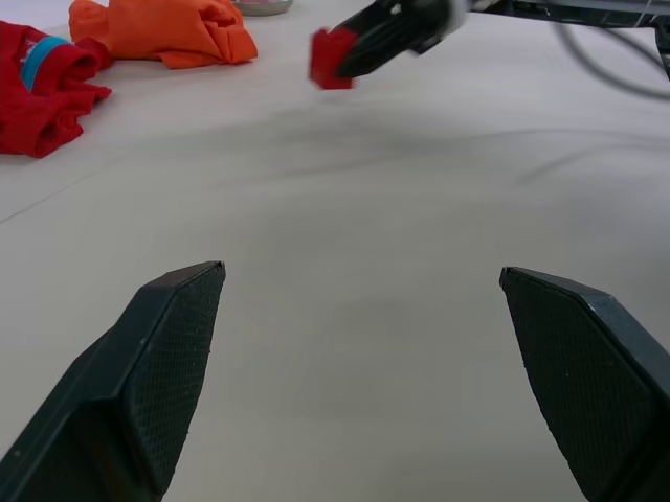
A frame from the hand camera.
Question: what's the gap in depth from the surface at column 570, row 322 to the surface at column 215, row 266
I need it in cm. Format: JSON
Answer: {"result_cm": 2.3}

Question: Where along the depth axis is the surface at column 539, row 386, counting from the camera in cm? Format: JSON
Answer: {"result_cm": 8.3}

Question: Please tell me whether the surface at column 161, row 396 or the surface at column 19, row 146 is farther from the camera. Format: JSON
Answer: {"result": "surface at column 19, row 146"}

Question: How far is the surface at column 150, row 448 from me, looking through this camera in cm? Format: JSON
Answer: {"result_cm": 6.2}

